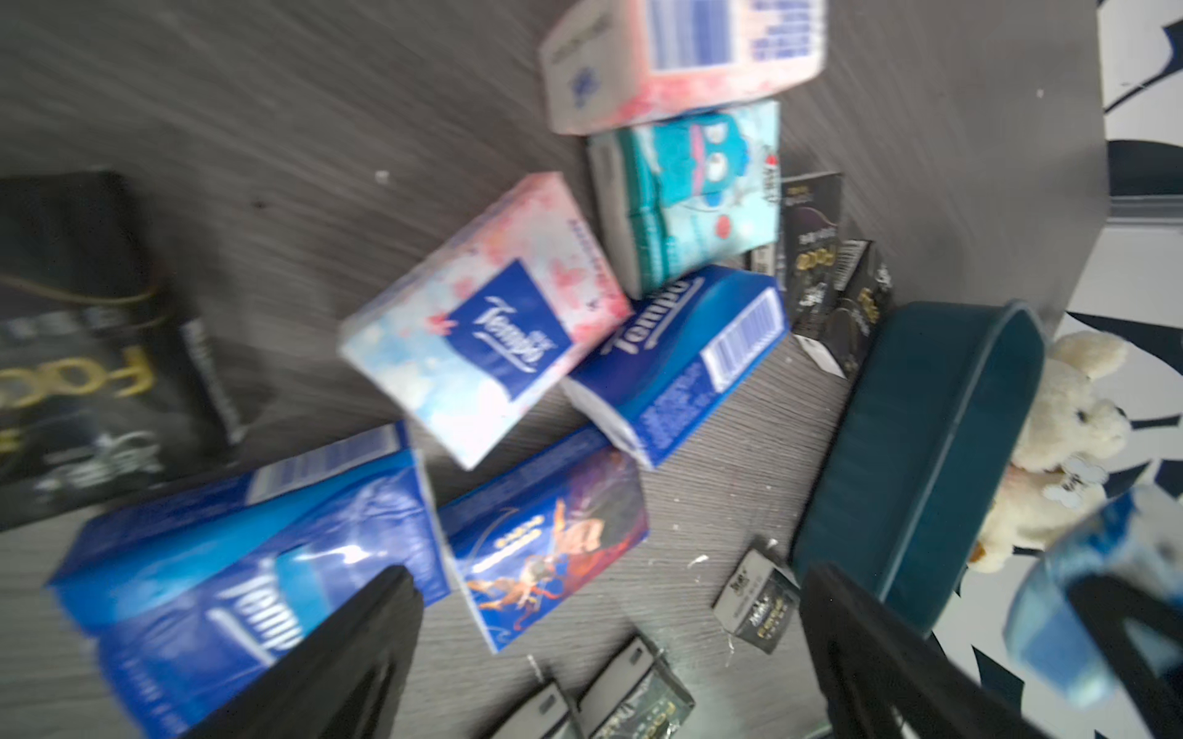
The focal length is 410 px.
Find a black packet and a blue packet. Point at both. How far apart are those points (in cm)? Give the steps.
Black packet: pixel (117, 409), depth: about 8.6 cm
Blue packet: pixel (675, 360), depth: about 13.3 cm
Offset across the image: about 12.5 cm
Depth offset = 13.3 - 8.6 = 4.7 cm
Straight-line distance = sqrt(offset across the image^2 + depth offset^2) = sqrt(12.5^2 + 4.7^2) = 13.4 cm
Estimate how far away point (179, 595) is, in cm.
9.5
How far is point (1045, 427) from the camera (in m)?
0.428
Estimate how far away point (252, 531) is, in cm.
10.0
